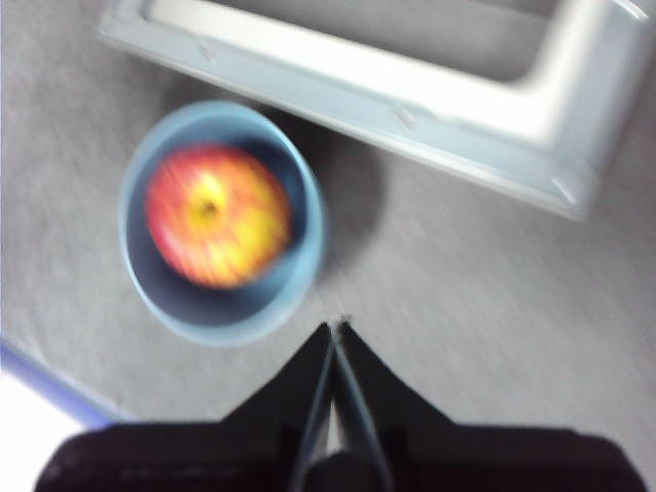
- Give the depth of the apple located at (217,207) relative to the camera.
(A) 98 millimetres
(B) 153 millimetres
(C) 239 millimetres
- (C)
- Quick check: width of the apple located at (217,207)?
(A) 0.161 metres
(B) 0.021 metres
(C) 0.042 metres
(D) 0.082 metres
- (D)
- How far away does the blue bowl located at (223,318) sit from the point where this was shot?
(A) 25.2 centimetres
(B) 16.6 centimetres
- (A)
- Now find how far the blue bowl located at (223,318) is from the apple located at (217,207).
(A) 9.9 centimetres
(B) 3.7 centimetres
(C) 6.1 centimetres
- (C)
